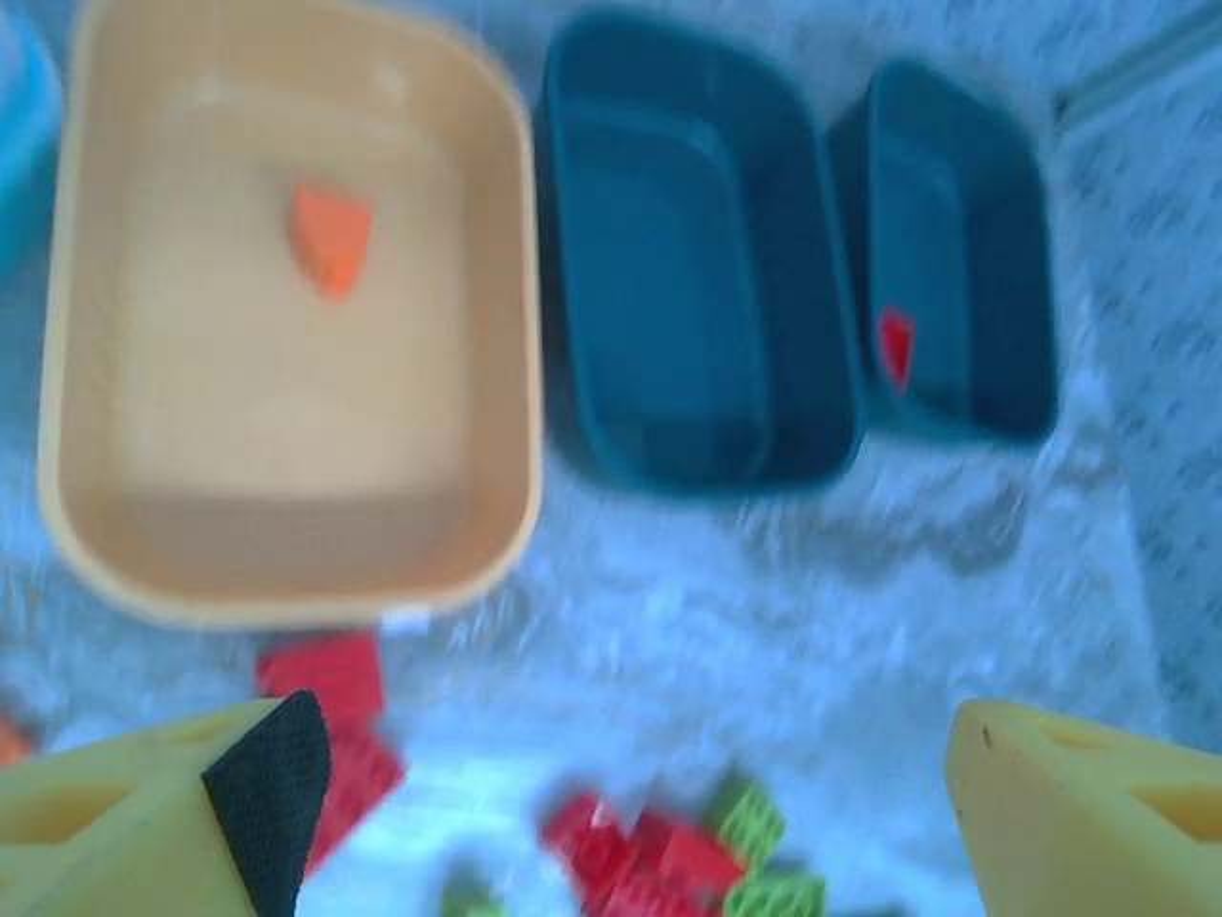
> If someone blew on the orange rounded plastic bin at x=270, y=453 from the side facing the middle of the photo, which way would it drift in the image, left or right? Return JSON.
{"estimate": "left"}
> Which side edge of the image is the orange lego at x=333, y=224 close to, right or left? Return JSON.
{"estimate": "left"}
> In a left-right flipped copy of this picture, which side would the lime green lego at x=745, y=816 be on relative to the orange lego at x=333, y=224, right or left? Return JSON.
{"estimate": "left"}
